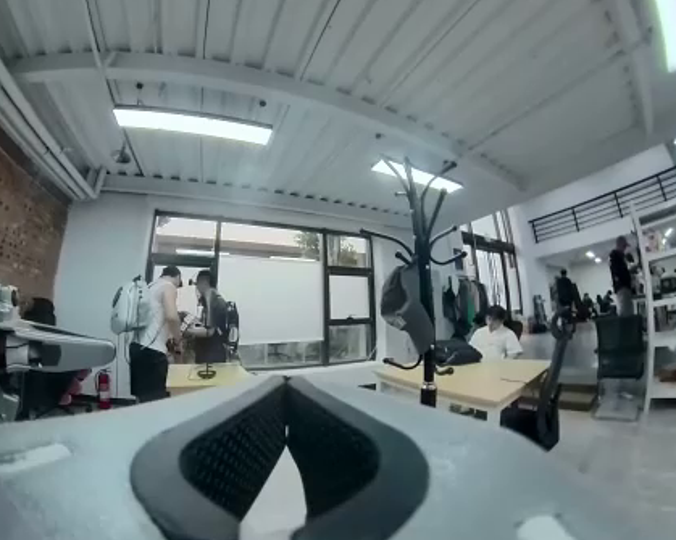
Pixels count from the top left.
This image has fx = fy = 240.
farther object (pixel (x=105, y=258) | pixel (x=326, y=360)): pixel (x=326, y=360)
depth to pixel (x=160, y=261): 2.6 meters
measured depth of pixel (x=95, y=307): 2.0 meters
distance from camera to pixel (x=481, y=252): 5.3 meters
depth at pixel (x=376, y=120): 1.8 meters
